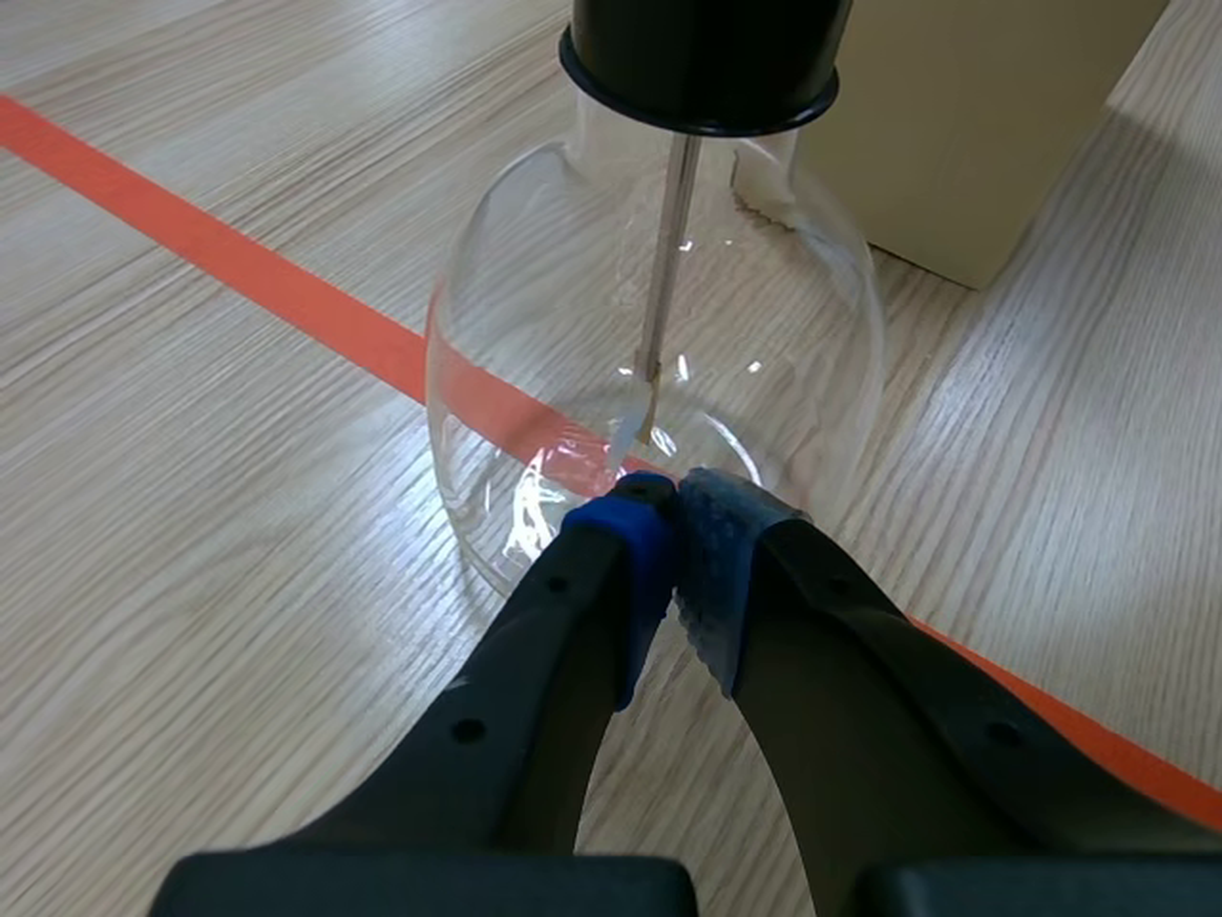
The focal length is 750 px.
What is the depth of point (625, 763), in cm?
16.2
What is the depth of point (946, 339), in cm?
24.5
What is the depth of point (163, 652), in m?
0.169
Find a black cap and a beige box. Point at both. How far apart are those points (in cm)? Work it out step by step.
Black cap: at (715, 67), depth: about 9.1 cm
Beige box: at (969, 100), depth: about 22.0 cm
Offset in the image plane: about 11.0 cm
Depth offset = 22.0 - 9.1 = 12.9 cm
Total distance = sqrt(offset in the image plane^2 + depth offset^2) = sqrt(11.0^2 + 12.9^2) = 17.0 cm
